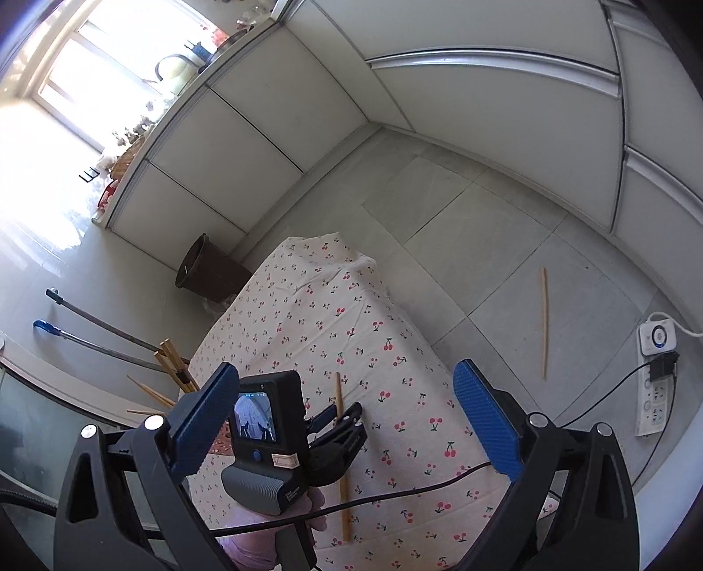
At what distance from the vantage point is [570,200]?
0.403 meters

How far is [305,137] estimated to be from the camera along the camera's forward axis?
1.073 m

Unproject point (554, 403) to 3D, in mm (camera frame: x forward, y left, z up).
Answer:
(359, -385, -211)

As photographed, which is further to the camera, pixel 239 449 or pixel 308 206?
pixel 308 206

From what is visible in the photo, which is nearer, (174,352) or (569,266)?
(174,352)

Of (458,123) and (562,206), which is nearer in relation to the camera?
(562,206)

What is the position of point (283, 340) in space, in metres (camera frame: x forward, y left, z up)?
(0.461, 0.112, -0.088)

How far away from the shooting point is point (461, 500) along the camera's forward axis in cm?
19.5

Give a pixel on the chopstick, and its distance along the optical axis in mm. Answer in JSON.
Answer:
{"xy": [345, 496], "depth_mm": 266}

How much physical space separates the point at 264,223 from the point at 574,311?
1294 millimetres

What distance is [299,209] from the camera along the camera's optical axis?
1.248 metres

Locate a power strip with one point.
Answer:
(657,387)

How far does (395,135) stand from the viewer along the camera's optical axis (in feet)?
3.520

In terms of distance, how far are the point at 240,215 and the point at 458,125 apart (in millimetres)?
1021

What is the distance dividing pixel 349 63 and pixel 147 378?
129.7 cm

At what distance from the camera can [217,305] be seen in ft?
3.698

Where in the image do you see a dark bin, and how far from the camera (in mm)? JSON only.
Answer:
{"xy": [207, 272], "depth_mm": 1012}

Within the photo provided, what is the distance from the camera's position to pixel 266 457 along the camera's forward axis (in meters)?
0.186

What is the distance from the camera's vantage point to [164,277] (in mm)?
1115

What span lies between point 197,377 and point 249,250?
855 millimetres

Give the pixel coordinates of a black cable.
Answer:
[396, 495]
